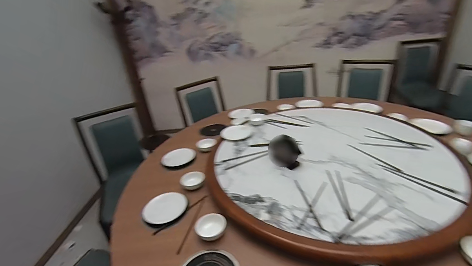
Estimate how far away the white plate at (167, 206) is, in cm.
110.9
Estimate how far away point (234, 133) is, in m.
1.563
